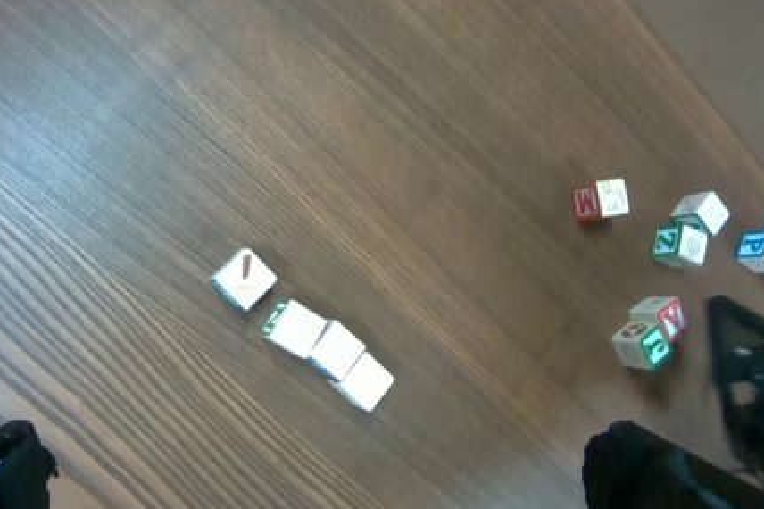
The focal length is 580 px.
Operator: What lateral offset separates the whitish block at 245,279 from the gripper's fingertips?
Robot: Left by 0.054 metres.
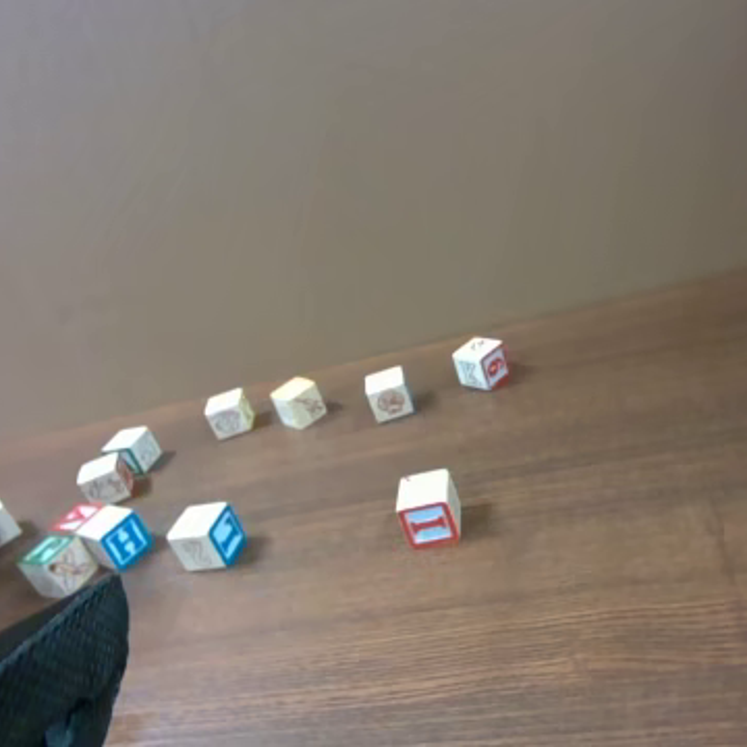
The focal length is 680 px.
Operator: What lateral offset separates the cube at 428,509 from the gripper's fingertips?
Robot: Left by 0.015 metres.
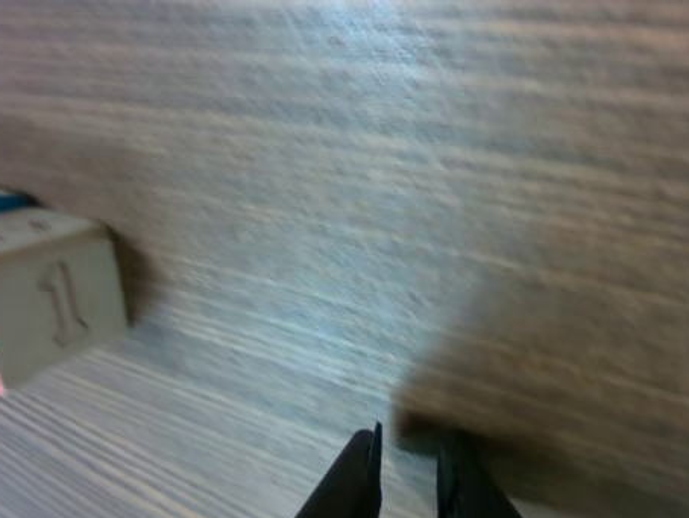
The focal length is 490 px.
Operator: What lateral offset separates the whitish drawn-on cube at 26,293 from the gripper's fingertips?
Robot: Left by 0.079 metres.
